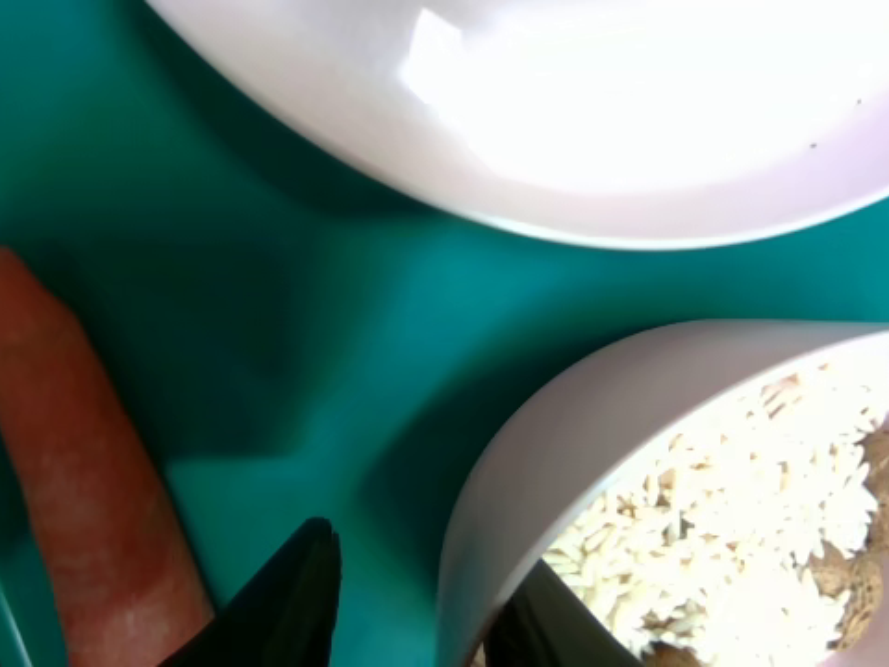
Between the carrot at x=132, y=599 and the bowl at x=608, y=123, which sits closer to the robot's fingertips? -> the carrot
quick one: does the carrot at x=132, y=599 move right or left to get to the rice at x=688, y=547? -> right
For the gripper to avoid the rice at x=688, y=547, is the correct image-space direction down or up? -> up
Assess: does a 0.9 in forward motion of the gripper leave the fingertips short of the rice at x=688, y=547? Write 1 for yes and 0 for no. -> 0
